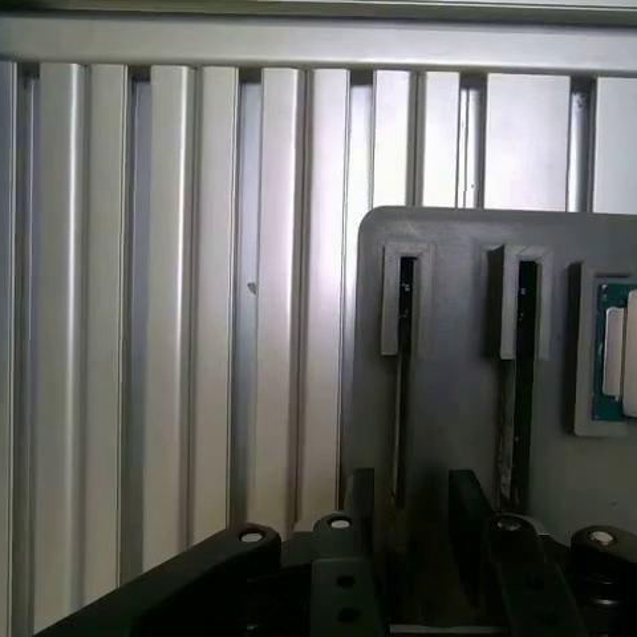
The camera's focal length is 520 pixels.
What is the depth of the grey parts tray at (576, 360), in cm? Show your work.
Real size ~ 11.2 cm
Edge pixels: (569, 534), (582, 216)
Size in pixels = sqrt((582 - 569)**2 + (534 - 216)**2) = 318 px
Distance from the camera = focal length * real size / size in pixels = 520 * 11.2 / 318 = 18.3 cm
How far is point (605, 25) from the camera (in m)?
0.19
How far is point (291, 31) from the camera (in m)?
0.19
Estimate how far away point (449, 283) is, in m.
0.18
